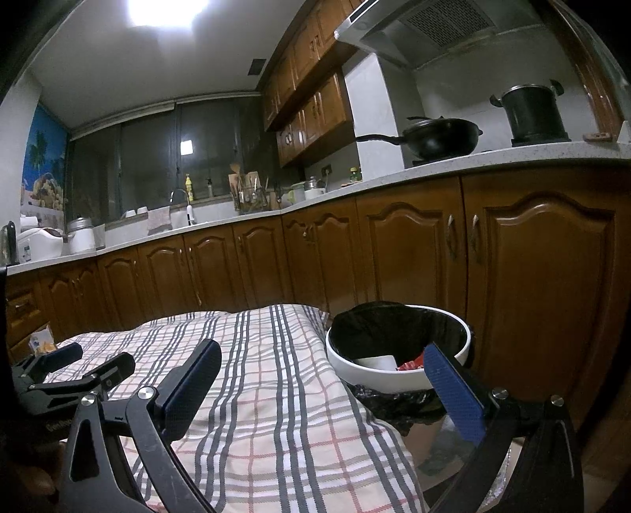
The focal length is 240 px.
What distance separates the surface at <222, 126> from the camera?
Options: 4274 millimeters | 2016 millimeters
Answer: 2016 millimeters
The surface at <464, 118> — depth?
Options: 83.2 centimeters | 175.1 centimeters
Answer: 83.2 centimeters
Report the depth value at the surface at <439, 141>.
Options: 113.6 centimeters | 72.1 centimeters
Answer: 72.1 centimeters
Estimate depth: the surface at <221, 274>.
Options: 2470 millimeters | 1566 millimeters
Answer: 1566 millimeters
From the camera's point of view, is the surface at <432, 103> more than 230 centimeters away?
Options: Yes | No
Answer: No
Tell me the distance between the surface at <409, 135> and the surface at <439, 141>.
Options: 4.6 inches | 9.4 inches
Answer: 4.6 inches
